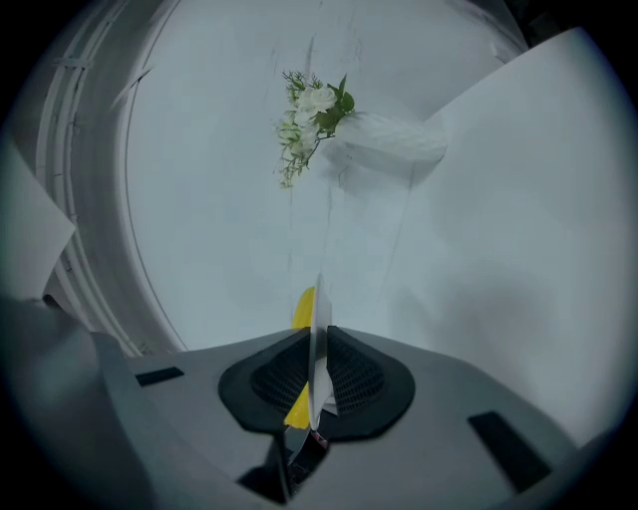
Which of the spot at pixel (267,203) and the spot at pixel (397,310) is at the front, depth-wise? -> Between the spot at pixel (267,203) and the spot at pixel (397,310), the one that comes first in depth is the spot at pixel (397,310).
how far away is the spot at pixel (340,283) from the camera in this shot -> The estimated depth of the spot at pixel (340,283) from the camera is 19.6 inches.
Depth estimate for the spot at pixel (185,324), please. -> The estimated depth of the spot at pixel (185,324) from the camera is 32.7 inches.
What's the camera depth reading for the spot at pixel (393,280)? -> From the viewpoint of this photo, the spot at pixel (393,280) is 16.0 inches away.
